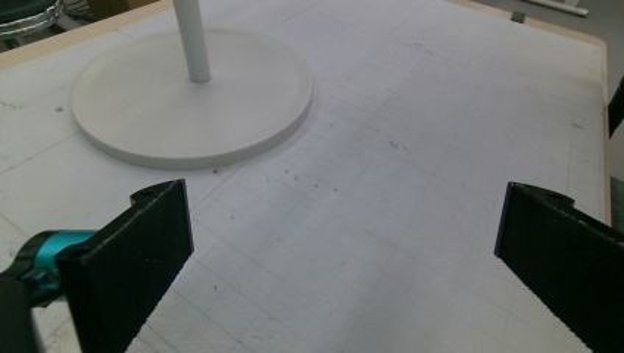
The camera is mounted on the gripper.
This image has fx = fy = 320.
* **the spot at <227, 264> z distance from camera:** 19.0 cm.
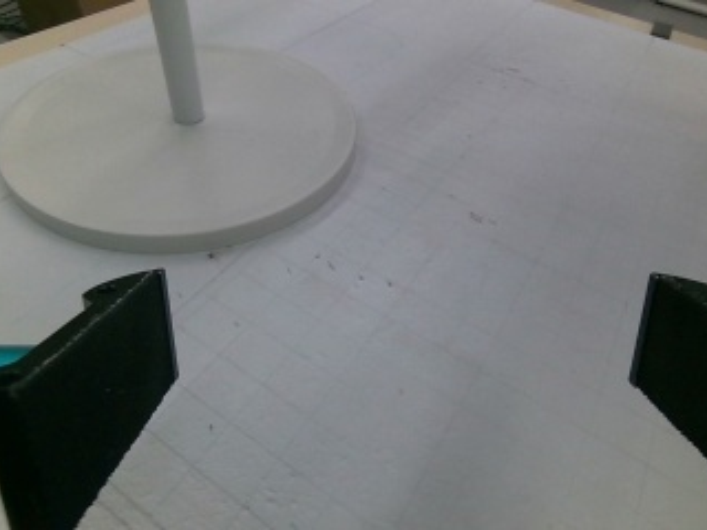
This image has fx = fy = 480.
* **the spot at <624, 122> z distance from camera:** 36.9 cm.
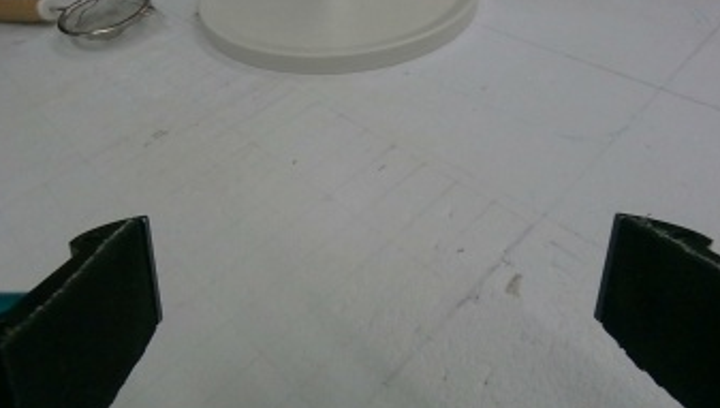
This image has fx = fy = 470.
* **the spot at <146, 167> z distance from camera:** 23.4 cm.
